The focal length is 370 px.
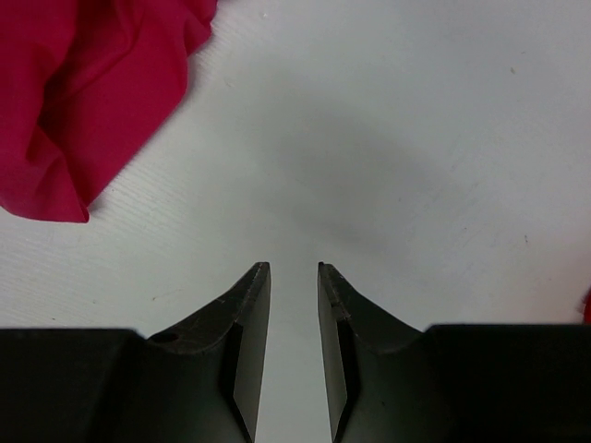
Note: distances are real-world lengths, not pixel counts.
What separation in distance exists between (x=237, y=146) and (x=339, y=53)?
77mm

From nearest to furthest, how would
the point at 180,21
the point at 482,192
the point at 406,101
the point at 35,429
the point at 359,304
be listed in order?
the point at 35,429 < the point at 359,304 < the point at 180,21 < the point at 406,101 < the point at 482,192

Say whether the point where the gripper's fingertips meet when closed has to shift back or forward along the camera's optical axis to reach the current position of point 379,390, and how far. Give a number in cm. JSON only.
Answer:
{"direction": "back", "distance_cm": 9.8}

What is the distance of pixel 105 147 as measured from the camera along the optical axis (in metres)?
0.193

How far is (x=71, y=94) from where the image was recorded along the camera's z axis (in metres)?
0.185

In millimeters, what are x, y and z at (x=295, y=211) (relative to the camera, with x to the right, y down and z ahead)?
(2, -5, 230)

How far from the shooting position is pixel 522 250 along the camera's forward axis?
27.0 centimetres

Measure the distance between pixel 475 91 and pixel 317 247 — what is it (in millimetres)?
138

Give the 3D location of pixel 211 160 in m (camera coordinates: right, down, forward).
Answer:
(-0.047, -0.035, 0.211)

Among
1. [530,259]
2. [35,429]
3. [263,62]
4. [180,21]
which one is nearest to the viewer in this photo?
[35,429]

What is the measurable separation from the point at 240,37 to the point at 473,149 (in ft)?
0.524

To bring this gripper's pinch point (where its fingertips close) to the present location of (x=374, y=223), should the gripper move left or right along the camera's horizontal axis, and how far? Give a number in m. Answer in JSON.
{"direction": "right", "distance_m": 0.054}

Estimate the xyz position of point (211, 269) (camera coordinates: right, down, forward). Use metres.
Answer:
(-0.052, 0.032, 0.234)

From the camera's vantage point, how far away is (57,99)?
18.4 centimetres

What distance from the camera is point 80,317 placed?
0.231m

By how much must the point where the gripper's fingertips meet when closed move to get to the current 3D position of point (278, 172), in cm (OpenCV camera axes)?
(-0.8, -5.0, 7.1)

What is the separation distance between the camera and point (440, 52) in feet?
0.692

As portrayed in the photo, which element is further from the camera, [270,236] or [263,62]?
[270,236]

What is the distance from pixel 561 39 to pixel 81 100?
11.04 inches

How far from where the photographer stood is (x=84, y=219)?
0.671 ft

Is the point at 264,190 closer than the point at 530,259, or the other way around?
the point at 264,190

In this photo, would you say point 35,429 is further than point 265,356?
No

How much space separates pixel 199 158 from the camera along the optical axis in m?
0.209

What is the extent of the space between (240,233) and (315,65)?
0.109m

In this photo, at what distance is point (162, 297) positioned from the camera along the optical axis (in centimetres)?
23.5

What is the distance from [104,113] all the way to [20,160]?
0.047 m

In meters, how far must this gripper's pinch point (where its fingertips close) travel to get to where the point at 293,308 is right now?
0.113
